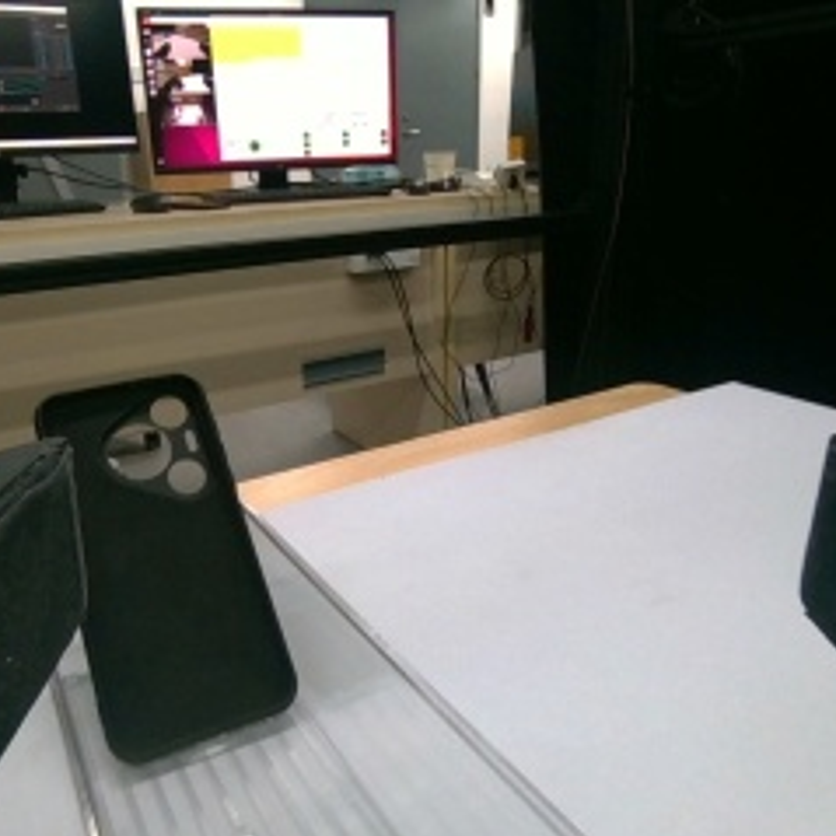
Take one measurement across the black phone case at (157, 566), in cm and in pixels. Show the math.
True size ≈ 16.5 cm
Edge pixels: (103, 389), (210, 736)
Size in the image = √((210 - 103)² + (736 - 389)²) = 363 px
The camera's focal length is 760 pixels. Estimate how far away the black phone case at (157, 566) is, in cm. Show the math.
Distance from the camera = focal length × true size / size in the image = 760 × 16.5 / 363 = 34.5 cm
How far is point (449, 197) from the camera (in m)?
1.78
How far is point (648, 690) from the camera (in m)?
0.33
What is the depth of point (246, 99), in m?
1.81
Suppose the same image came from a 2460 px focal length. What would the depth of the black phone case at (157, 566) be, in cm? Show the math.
Distance from the camera = focal length × true size / size in the image = 2460 × 16.5 / 363 = 111.8 cm
